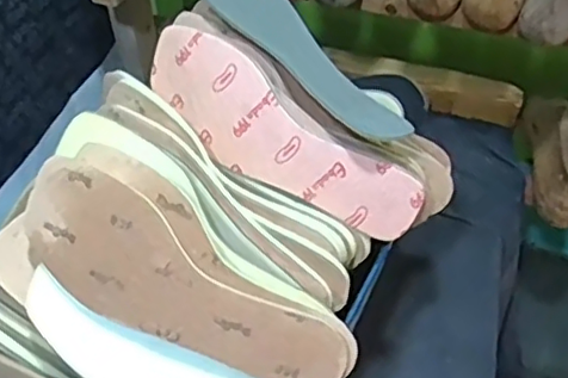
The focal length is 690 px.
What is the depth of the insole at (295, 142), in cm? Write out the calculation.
Endpoints: (157, 44), (404, 233)
Real size ≈ 24.0 cm
Apparent size = √((404 - 157)² + (233 - 44)²) = 311 px
Distance from the camera = focal length × real size / apparent size = 690 × 24.0 / 311 = 53.2 cm
